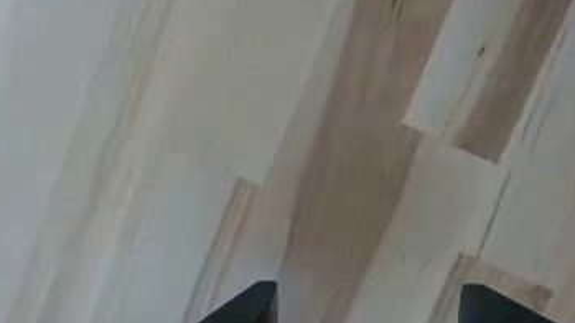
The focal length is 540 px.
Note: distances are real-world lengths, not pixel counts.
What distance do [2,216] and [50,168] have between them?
1.30 inches

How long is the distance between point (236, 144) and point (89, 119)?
0.222ft

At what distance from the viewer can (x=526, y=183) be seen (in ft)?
0.71

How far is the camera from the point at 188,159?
9.49 inches

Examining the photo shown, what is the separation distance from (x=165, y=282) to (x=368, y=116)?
117 mm

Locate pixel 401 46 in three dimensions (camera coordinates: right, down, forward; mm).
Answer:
(48, -48, 227)

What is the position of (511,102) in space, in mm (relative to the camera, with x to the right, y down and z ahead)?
(94, -24, 219)

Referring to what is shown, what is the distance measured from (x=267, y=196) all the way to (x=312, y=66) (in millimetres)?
59

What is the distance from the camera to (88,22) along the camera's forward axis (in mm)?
249

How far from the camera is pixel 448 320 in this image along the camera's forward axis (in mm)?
222

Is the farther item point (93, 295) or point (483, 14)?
point (93, 295)

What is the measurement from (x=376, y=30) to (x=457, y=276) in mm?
110

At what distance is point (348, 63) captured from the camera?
0.23 metres

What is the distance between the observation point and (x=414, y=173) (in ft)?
0.74

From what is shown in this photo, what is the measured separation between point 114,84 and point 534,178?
0.612 ft

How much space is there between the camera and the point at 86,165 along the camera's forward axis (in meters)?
0.25

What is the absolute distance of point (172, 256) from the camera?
242 millimetres

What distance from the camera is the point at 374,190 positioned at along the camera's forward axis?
228mm

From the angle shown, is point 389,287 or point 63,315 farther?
point 63,315

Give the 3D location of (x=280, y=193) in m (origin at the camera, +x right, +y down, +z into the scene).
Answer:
(-0.002, 0.014, 0.234)

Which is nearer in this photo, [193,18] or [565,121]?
[565,121]
